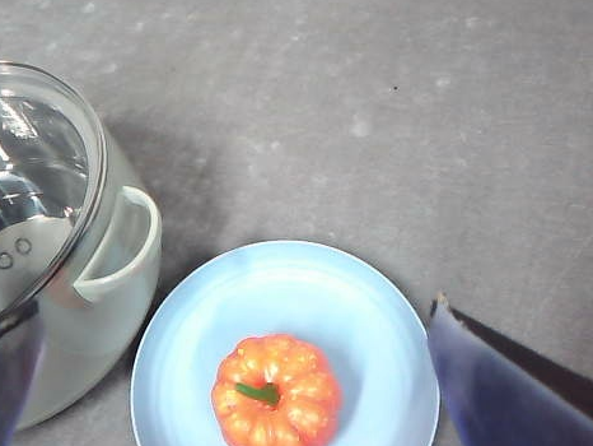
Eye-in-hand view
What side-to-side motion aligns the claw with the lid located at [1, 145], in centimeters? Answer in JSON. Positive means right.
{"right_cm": -18.1}
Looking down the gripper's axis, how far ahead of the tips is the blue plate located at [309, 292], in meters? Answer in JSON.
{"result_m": 0.253}
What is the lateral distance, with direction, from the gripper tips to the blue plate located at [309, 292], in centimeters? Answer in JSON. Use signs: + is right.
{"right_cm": 5.4}
